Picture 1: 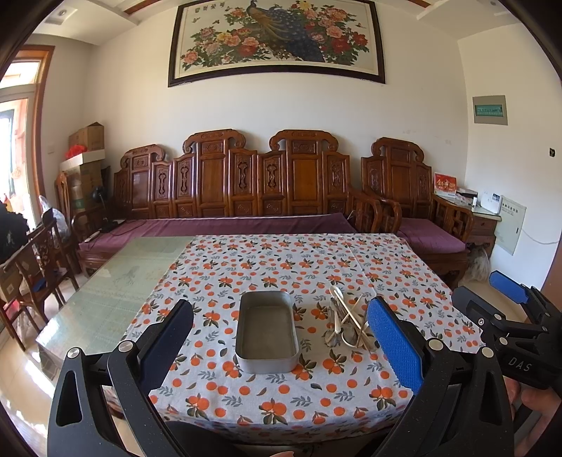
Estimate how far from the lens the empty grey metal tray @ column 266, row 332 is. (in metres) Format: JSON {"estimate_m": 0.47}
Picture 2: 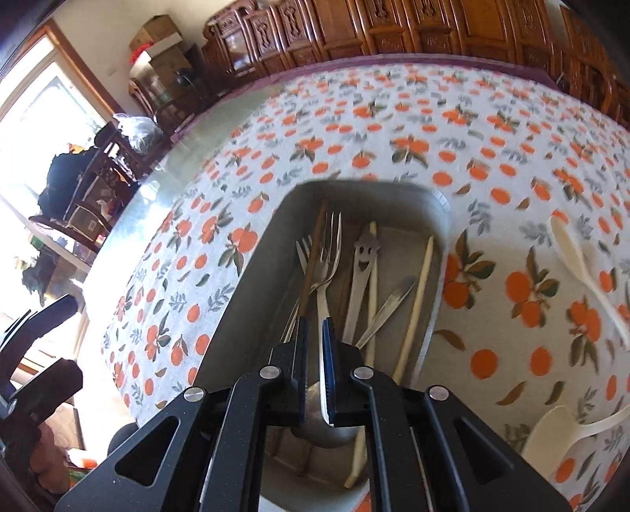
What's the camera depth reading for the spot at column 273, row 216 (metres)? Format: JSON {"estimate_m": 0.17}
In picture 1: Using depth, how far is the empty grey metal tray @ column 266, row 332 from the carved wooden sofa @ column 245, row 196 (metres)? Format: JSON {"estimate_m": 1.27}
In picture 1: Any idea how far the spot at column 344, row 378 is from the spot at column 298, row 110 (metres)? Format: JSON {"estimate_m": 1.68}
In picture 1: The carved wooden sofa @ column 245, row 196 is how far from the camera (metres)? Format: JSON {"estimate_m": 1.60}
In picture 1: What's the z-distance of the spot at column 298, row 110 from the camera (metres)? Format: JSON {"estimate_m": 1.45}
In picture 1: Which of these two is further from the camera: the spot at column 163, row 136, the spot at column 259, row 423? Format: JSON {"estimate": "spot at column 163, row 136"}
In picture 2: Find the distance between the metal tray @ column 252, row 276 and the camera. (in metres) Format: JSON {"estimate_m": 0.17}
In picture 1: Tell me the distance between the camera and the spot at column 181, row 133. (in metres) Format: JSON {"estimate_m": 1.50}
